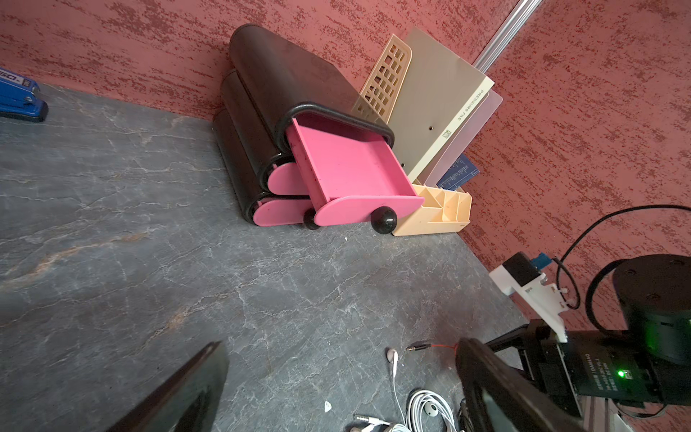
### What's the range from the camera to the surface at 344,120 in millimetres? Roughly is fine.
286 millimeters

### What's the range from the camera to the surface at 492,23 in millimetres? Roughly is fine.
656 millimeters

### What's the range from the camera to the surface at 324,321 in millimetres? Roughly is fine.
311 millimeters

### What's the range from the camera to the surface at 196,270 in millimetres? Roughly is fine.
270 millimeters

